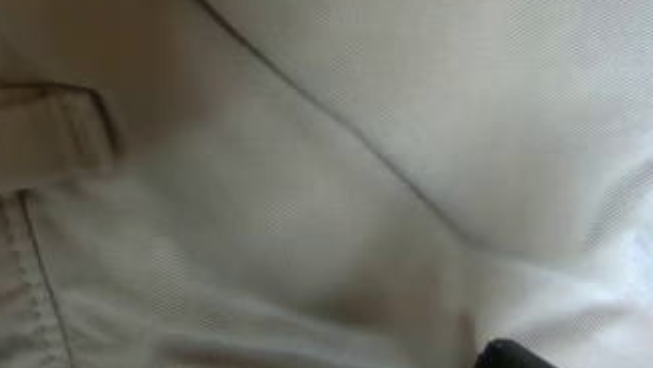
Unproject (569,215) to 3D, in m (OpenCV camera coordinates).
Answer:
(0.036, 0.004, 0.105)

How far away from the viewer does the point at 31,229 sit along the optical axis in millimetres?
94

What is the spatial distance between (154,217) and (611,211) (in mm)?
69

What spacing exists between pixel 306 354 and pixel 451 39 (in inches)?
2.05

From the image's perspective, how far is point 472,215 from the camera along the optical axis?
103 millimetres

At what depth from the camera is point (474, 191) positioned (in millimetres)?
101

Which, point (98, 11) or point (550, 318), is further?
point (550, 318)

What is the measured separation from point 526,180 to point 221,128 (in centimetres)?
4.6

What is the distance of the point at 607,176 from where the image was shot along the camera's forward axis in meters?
0.104

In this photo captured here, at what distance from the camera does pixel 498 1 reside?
9.4 centimetres

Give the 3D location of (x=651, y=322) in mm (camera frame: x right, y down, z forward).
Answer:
(51, 22, 113)

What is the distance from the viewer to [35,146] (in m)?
0.091

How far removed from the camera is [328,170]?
9.7 cm

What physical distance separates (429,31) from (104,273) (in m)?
0.059

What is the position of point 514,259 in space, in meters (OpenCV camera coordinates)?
(0.028, 0.011, 0.106)

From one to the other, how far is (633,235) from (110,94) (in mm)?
82

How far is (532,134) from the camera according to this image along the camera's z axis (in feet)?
0.328

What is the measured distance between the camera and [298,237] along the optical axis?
0.321 ft

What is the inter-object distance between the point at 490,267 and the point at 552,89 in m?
0.028
